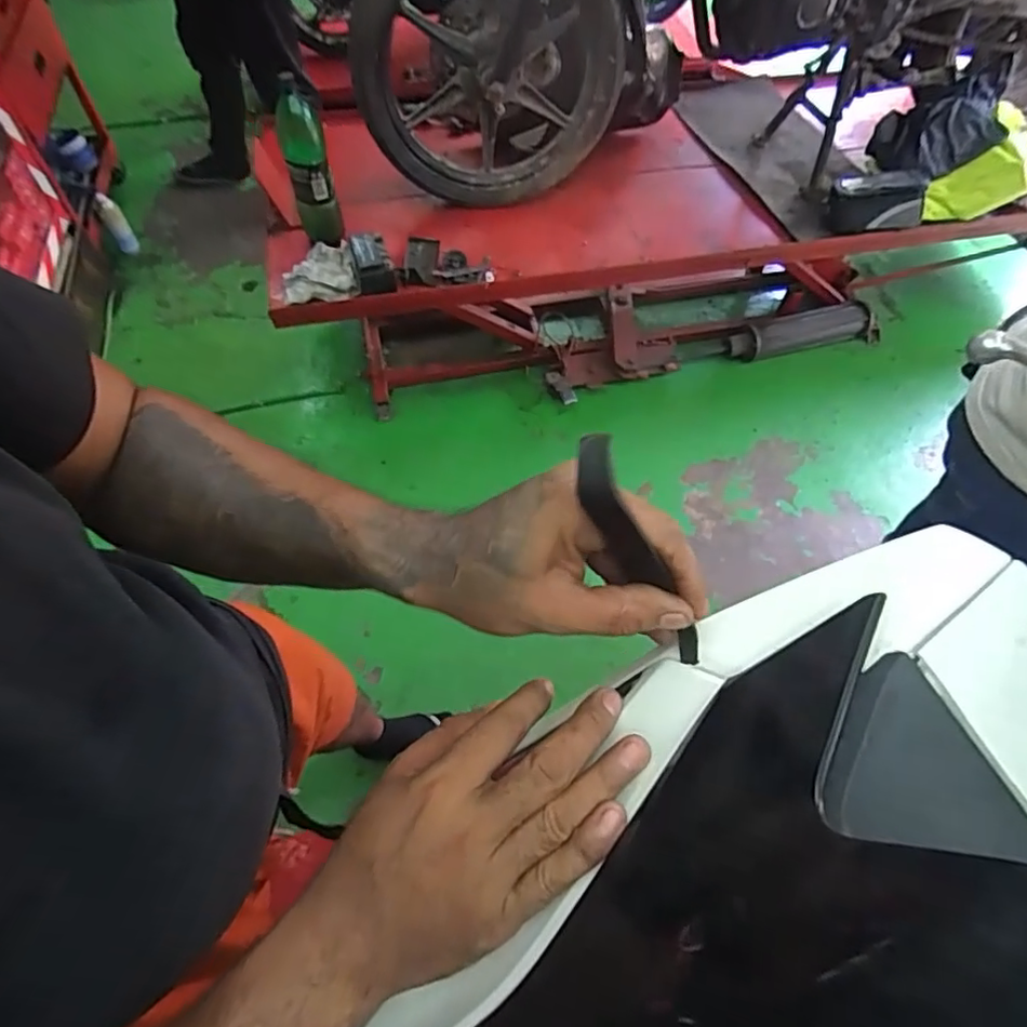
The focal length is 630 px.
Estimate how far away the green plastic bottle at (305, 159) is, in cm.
128.3
